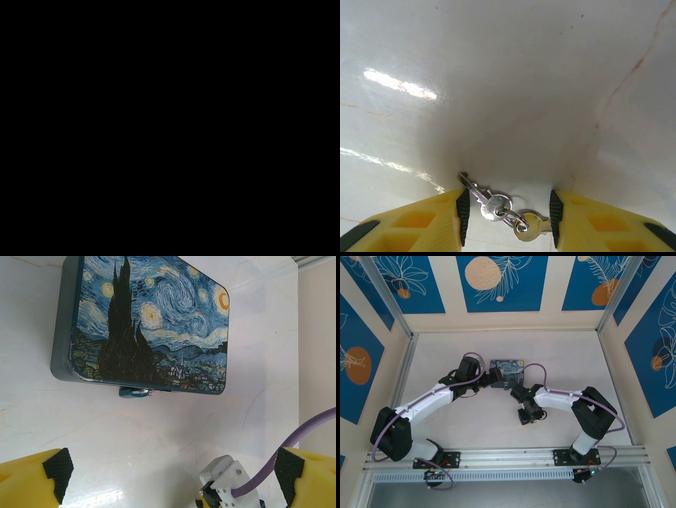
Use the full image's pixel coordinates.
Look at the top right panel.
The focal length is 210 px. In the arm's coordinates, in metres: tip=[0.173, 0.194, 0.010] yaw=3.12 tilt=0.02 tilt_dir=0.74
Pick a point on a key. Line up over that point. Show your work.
Key: pixel (481, 195)
Where the gripper would land: (510, 198)
Offset right in the picture ≈ -0.013 m
Offset up in the picture ≈ 0.002 m
Picture right, in the arm's axes = (cos(yaw), sin(yaw)) = (cos(3.12), sin(3.12)) = (-1.000, 0.022)
Picture up, in the arm's axes = (-sin(yaw), cos(yaw)) = (-0.022, -1.000)
Move = offset right * picture right + offset up * picture up = -0.013 * (-1.000, 0.022) + 0.002 * (-0.022, -1.000) = (0.013, -0.002) m
Target = tip + move = (0.173, 0.194) + (0.013, -0.002) = (0.186, 0.192) m
Distance to move = sqrt(0.013^2 + (-0.002)^2) = 0.013 m
Lined up before moving (within 0.02 m)? 0.013 < 0.02, so yes
